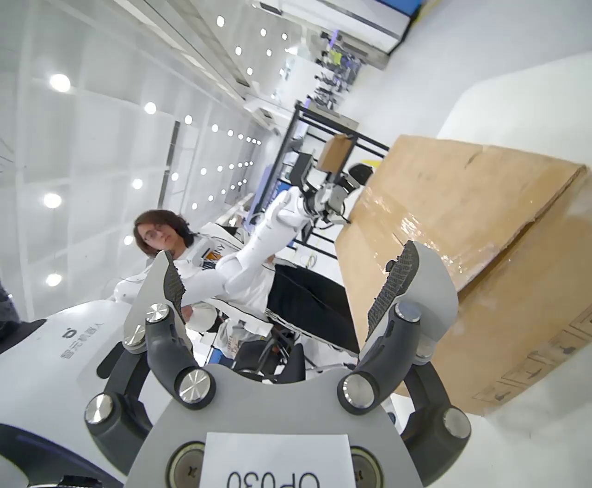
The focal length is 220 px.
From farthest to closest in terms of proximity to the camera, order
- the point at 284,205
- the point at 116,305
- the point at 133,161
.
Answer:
1. the point at 133,161
2. the point at 284,205
3. the point at 116,305

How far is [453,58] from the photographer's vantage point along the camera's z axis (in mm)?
1873

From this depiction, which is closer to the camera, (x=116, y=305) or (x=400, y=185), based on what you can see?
(x=400, y=185)

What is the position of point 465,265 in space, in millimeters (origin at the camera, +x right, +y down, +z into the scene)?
(147, 23, 170)

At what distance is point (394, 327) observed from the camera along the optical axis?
0.070 m

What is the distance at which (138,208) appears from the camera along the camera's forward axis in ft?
11.340

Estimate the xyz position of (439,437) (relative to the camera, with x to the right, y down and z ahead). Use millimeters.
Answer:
(44, 56, 57)

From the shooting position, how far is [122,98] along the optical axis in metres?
2.590

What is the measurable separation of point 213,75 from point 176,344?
4423mm

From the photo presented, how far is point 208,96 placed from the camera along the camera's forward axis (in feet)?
12.888

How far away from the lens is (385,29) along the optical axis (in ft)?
10.896

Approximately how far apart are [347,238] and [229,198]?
17.870 ft

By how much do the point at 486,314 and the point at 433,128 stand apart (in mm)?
2219

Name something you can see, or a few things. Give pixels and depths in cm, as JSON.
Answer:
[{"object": "box", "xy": [462, 217], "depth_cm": 19.0}]

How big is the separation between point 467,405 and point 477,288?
0.548 feet

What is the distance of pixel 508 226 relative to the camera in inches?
5.71

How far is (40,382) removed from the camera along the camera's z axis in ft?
0.921

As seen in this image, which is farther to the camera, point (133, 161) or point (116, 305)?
point (133, 161)
